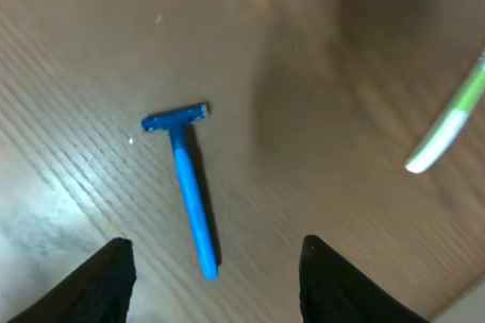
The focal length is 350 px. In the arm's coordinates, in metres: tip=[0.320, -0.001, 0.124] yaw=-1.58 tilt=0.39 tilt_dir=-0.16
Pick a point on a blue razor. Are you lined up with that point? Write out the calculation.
Blue razor: pixel (173, 121)
Spot straight below the gripper: (194, 169)
Gap right in the picture ~ -0.014 m
Gap up in the picture ~ 0.032 m
Picture right, in the arm's axes = (cos(yaw), sin(yaw)) = (cos(-1.58), sin(-1.58)) = (-0.009, -1.000)
Picture up, in the arm's axes = (-sin(yaw), cos(yaw)) = (1.000, -0.009)
Move = gap right * picture right + gap up * picture up = -0.014 * (-0.009, -1.000) + 0.032 * (1.000, -0.009) = (0.032, 0.014) m
Target = tip + move = (0.320, -0.001) + (0.032, 0.014) = (0.352, 0.013) m
Distance to move = sqrt(0.032**2 + 0.014**2) = 0.035 m
Lined up (within 0.02 m)? 0.035 >= 0.02, so no
